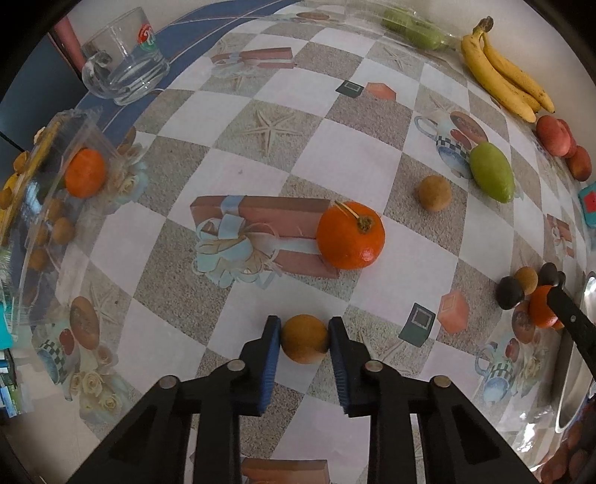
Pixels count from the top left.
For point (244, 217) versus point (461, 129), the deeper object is point (461, 129).
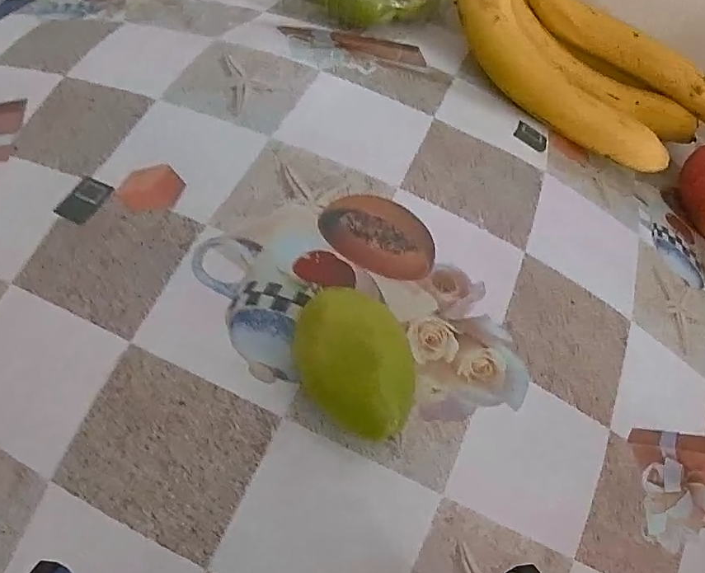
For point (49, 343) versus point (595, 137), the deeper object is point (595, 137).
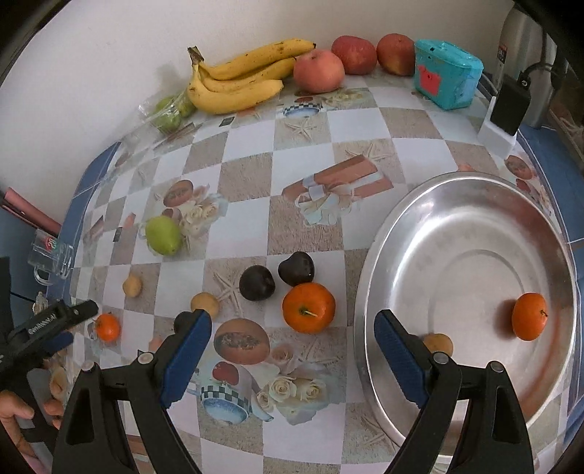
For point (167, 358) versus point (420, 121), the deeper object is point (420, 121).
